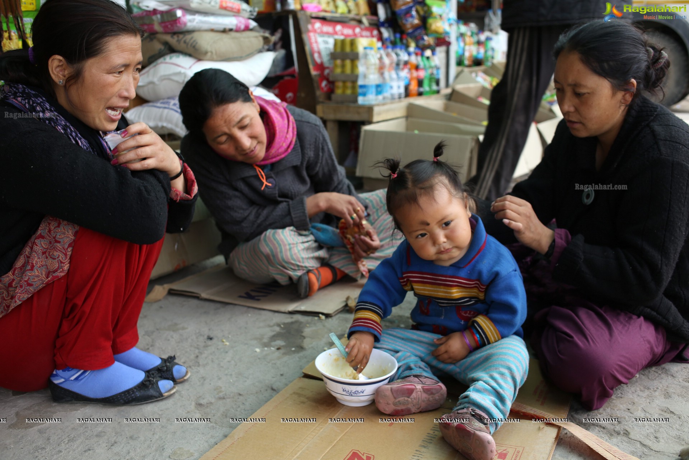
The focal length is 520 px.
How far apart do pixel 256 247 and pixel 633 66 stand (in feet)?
5.06

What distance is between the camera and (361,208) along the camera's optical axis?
2344 millimetres

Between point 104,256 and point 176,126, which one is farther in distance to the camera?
point 176,126

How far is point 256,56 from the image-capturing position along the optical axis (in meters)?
3.24

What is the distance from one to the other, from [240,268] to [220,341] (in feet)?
1.67

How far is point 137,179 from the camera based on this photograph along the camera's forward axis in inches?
57.0

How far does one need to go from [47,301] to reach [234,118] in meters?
0.93

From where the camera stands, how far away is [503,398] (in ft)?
4.45

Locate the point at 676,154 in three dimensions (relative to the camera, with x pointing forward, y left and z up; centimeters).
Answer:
(145, -93, 21)

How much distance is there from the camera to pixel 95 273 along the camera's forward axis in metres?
1.45

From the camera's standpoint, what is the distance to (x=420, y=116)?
4207 mm

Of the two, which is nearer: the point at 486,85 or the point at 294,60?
the point at 294,60

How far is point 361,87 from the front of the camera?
3852 mm

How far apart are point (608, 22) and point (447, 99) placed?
139 inches

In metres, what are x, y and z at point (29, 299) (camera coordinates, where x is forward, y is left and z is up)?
(1.43, 0.87, -0.19)

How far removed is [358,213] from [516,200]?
895 millimetres

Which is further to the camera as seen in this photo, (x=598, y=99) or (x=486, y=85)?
(x=486, y=85)

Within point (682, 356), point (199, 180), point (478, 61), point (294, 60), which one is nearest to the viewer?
point (682, 356)

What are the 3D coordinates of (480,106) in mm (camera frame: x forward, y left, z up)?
(4586, -1203, 1092)

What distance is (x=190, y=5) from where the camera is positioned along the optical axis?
283 centimetres

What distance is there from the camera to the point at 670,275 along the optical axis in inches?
57.7

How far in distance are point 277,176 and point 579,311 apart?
1.37m

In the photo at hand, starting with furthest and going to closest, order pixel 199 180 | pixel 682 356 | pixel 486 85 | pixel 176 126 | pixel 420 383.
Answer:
pixel 486 85 → pixel 176 126 → pixel 199 180 → pixel 682 356 → pixel 420 383
